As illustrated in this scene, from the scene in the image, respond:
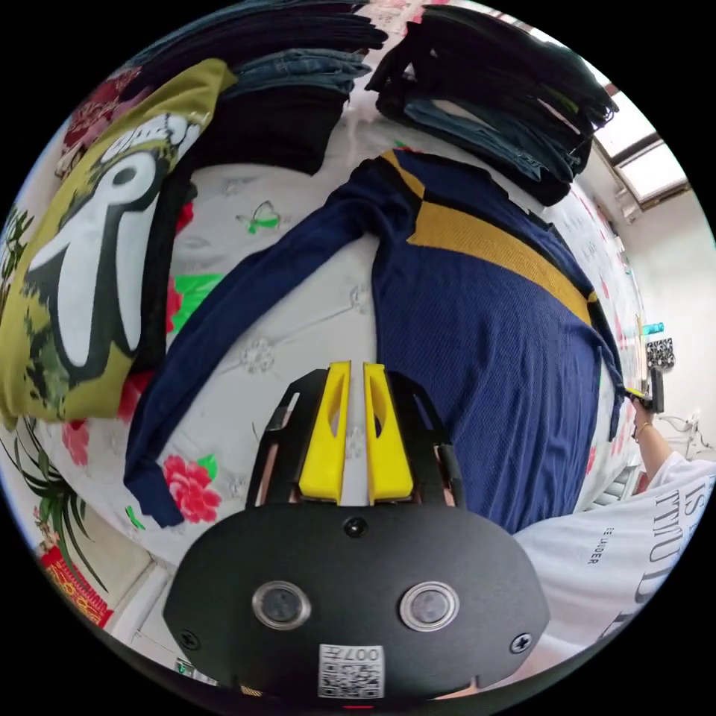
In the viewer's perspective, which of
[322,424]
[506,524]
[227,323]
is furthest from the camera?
[506,524]

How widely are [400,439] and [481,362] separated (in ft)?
0.551

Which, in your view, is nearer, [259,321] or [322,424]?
[322,424]

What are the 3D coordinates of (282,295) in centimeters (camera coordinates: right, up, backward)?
(-6.5, 5.6, -16.2)

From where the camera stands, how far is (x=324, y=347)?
0.562ft

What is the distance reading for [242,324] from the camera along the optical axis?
5.86 inches

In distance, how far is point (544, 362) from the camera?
0.732ft

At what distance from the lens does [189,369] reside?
135mm

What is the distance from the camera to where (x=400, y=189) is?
7.56 inches

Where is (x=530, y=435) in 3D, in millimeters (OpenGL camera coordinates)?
(221, -94, -208)

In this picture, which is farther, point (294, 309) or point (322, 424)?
point (294, 309)

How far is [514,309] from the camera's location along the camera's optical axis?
0.215 m

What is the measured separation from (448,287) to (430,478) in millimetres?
194

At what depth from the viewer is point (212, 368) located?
146 millimetres

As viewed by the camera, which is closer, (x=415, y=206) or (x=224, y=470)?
(x=224, y=470)

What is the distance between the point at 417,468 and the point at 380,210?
0.217 m

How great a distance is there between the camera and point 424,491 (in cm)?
5.9

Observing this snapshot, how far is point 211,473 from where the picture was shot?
0.470ft

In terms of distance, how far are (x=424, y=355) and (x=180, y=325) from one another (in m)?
0.227

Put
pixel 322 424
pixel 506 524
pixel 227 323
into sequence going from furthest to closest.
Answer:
1. pixel 506 524
2. pixel 227 323
3. pixel 322 424

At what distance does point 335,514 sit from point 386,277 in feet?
0.617

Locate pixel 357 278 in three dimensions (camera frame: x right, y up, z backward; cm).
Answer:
(-0.2, 7.7, -18.2)

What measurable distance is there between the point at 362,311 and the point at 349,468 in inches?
5.48
